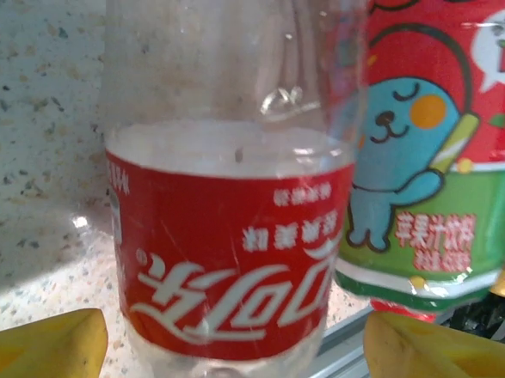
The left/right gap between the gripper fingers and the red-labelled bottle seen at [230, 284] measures 0.001m left.
